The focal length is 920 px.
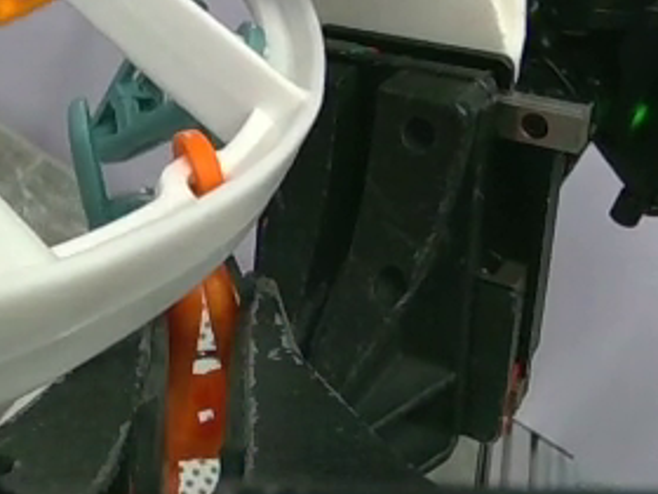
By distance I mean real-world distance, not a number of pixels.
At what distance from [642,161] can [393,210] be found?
0.134m

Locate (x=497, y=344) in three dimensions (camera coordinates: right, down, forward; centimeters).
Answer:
(4.0, 2.3, 22.9)

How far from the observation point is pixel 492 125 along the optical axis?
203 mm

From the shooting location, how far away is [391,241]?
0.660 ft

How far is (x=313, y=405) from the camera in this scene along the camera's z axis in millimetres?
92

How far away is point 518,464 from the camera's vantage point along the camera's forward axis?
0.877m

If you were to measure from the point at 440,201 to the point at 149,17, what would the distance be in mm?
73

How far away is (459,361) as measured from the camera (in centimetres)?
23.0

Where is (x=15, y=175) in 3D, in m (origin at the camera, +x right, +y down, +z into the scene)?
(-0.280, -0.064, 0.799)

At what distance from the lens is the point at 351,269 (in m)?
0.205

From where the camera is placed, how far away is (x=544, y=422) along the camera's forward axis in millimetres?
926

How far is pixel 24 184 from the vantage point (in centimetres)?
79.4

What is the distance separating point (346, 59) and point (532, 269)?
0.069 meters

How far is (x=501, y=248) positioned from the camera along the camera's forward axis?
0.756 feet

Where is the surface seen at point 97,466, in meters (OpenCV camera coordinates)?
(-0.019, 0.018, 0.073)
